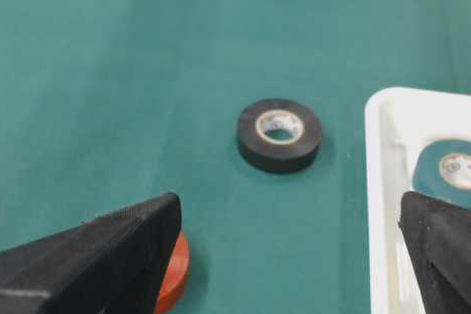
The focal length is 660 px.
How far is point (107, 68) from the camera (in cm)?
53.9
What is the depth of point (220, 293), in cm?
41.9
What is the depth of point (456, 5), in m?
0.671
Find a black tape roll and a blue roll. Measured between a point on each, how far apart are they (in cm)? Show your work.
Black tape roll: pixel (288, 152), depth ~ 48.1 cm
Blue roll: pixel (459, 173), depth ~ 50.2 cm
Gap in the image plane ~ 13.1 cm
Depth gap = 50.2 - 48.1 = 2.1 cm
Straight-line distance = sqrt(gap in the image plane**2 + depth gap**2) = sqrt(13.1**2 + 2.1**2) = 13.3 cm
